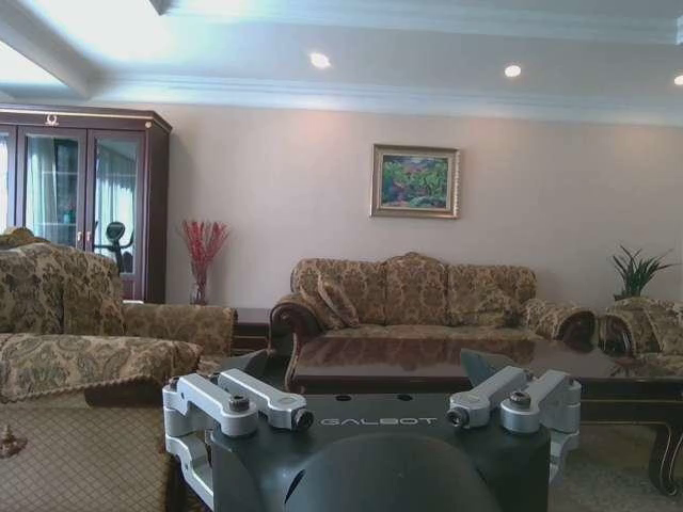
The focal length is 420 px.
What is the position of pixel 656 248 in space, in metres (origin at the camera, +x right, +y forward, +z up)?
(2.880, 3.820, 0.135)

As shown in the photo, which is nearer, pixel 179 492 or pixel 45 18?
pixel 179 492

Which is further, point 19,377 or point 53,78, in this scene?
point 53,78

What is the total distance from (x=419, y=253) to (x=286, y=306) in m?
1.456

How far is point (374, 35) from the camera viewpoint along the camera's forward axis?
111.59 inches

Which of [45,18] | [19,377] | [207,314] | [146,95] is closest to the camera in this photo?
[19,377]

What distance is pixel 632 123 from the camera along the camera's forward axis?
12.502 ft

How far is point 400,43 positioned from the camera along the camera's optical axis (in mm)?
2922

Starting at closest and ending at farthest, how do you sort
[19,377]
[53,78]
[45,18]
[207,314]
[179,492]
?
1. [19,377]
2. [179,492]
3. [207,314]
4. [45,18]
5. [53,78]

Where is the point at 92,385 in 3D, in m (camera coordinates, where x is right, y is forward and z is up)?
(-0.751, 1.254, -0.369)

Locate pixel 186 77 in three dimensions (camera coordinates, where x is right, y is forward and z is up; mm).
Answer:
(-1317, 3521, 1563)

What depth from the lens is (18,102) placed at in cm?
354.4

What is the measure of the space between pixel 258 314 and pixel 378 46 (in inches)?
84.27

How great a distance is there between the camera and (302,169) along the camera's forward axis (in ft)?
11.978

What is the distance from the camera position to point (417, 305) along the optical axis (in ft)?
11.098

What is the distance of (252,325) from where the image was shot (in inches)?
111.38

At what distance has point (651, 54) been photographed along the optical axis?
9.772 feet

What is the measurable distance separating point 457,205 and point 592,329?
1.456m

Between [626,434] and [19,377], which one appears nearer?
[19,377]

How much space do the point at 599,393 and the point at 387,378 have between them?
87.9cm

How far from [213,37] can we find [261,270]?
180.2 cm

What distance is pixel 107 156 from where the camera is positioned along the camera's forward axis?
3.192 m

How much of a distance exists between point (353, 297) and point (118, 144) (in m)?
2.147
